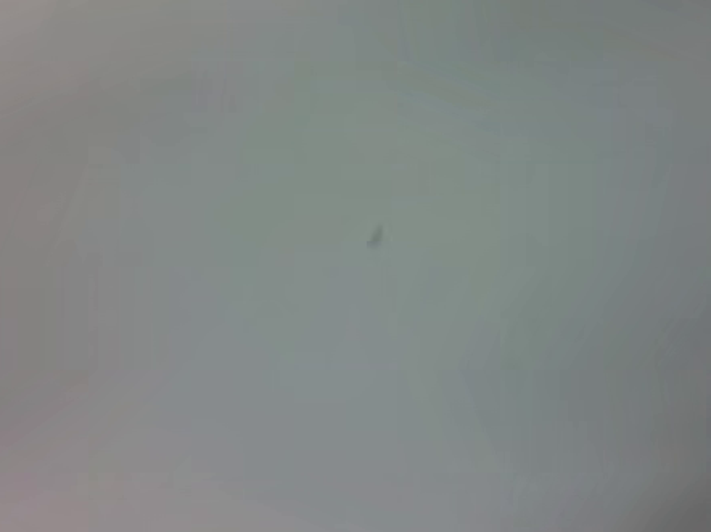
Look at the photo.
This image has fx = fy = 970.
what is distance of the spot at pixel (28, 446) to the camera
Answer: Approx. 215 millimeters
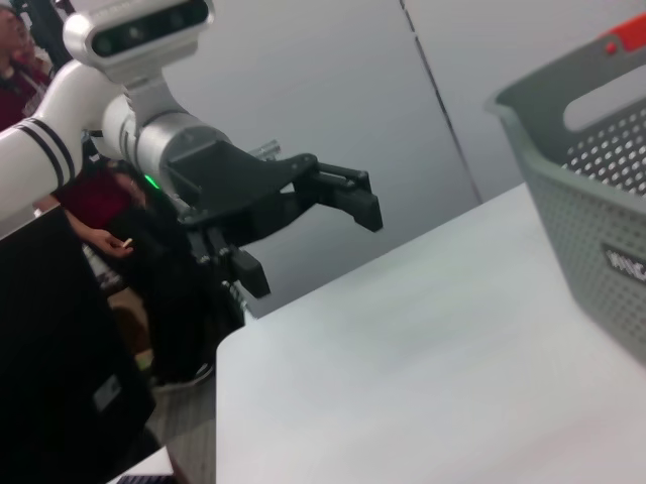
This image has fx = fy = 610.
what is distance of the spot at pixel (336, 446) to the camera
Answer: Approx. 510 millimeters
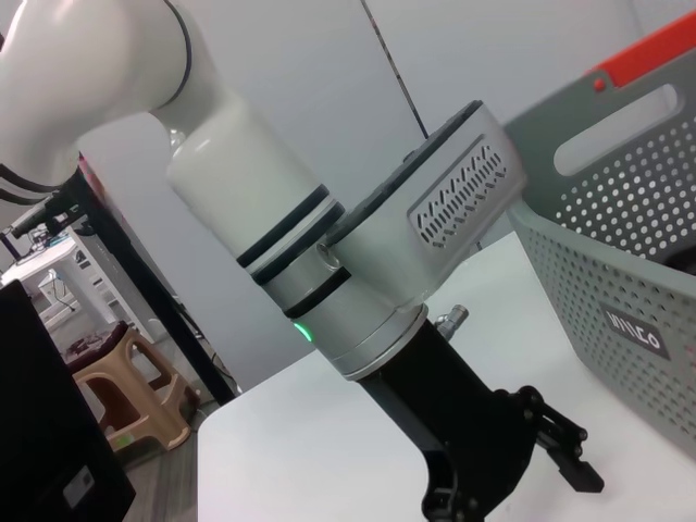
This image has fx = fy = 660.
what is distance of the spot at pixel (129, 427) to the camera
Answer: Approx. 2411 millimeters
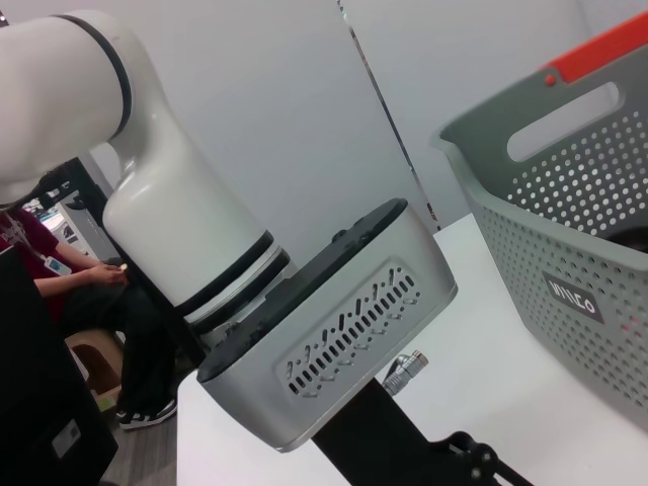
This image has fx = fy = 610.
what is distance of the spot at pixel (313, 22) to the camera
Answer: Approx. 825 millimeters
